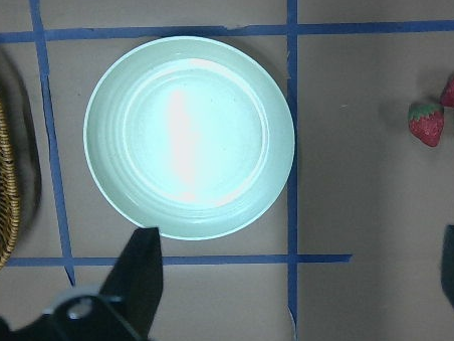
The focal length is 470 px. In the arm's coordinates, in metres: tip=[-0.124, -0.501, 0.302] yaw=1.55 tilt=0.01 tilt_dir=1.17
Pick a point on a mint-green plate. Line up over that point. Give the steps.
Mint-green plate: at (189, 137)
Where the gripper would land: (283, 104)
Gap right in the picture ≈ -0.091 m
Gap up in the picture ≈ -0.034 m
Picture right, in the arm's axes = (cos(yaw), sin(yaw)) = (cos(1.55), sin(1.55)) = (0.021, 1.000)
Picture up, in the arm's axes = (-sin(yaw), cos(yaw)) = (-1.000, 0.021)
Move = gap right × picture right + gap up × picture up = -0.091 × (0.021, 1.000) + (-0.034) × (-1.000, 0.021) = (0.032, -0.092) m
New position = tip + move = (-0.124, -0.501) + (0.032, -0.092) = (-0.092, -0.593) m
Distance to move = √(0.032² + (-0.092)²) = 0.097 m
Lined up already (within 0.02 m)? 0.097 ≥ 0.02, so no
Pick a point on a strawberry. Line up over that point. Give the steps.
Strawberry: at (425, 117)
Where the gripper would land: (283, 104)
Gap right in the picture ≈ 0.130 m
Gap up in the picture ≈ -0.013 m
Picture right, in the arm's axes = (cos(yaw), sin(yaw)) = (cos(1.55), sin(1.55)) = (0.021, 1.000)
Picture up, in the arm's axes = (-sin(yaw), cos(yaw)) = (-1.000, 0.021)
Move = gap right × picture right + gap up × picture up = 0.130 × (0.021, 1.000) + (-0.013) × (-1.000, 0.021) = (0.016, 0.130) m
New position = tip + move = (-0.124, -0.501) + (0.016, 0.130) = (-0.108, -0.371) m
Distance to move = √(0.016² + 0.130²) = 0.131 m
Lined up already (within 0.02 m)? 0.131 ≥ 0.02, so no
